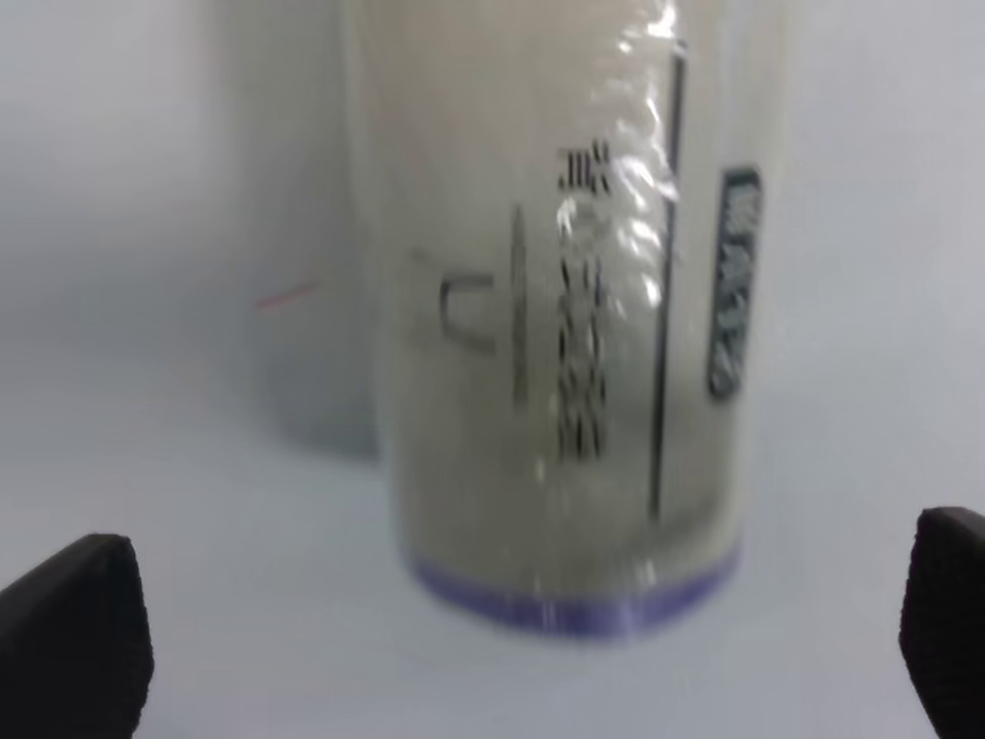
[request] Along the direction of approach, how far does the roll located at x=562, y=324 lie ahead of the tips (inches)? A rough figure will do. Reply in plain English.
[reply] Ignoring sideways offset, the roll located at x=562, y=324 is ahead of the fingertips along the tool axis by 1 in.
